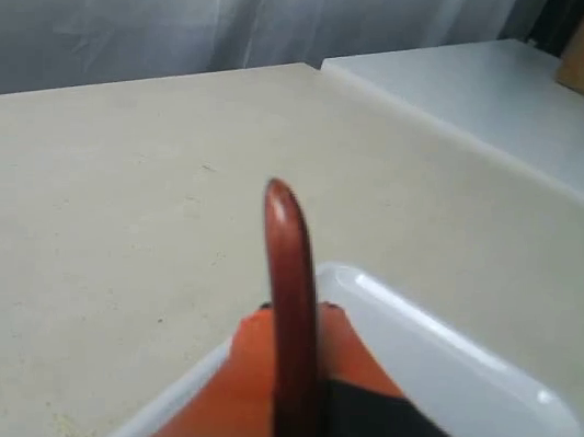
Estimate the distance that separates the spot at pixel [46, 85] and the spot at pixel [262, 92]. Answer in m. 0.264 meters or so.
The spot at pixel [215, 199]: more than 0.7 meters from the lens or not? No
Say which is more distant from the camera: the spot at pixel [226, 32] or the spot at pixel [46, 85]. The farther one is the spot at pixel [226, 32].
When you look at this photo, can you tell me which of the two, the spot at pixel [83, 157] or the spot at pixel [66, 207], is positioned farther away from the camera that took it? The spot at pixel [83, 157] is further.
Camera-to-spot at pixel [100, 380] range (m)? About 0.275 meters.
